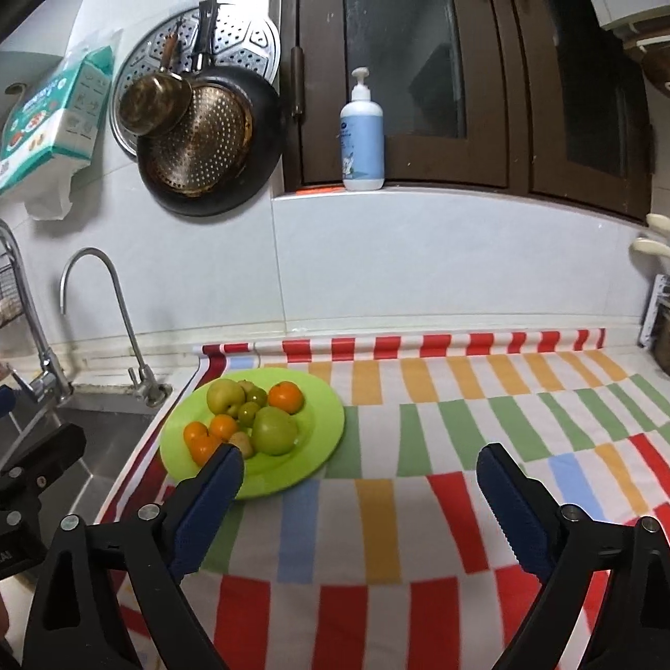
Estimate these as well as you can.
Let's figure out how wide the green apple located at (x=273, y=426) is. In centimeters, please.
~4.5cm.
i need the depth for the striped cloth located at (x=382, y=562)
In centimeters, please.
~21.3cm.
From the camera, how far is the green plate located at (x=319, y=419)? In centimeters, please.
~35.2cm.
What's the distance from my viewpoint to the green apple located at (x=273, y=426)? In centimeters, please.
~29.8cm.
